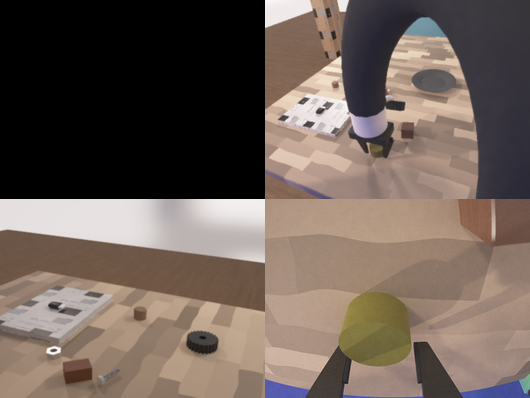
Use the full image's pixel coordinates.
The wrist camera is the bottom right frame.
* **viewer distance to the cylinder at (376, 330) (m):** 0.080
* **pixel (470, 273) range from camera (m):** 0.089
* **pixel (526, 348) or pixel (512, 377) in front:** pixel (526, 348)
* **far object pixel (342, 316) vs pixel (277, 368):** pixel (277, 368)
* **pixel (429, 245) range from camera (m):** 0.080
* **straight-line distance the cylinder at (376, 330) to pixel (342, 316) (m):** 0.037
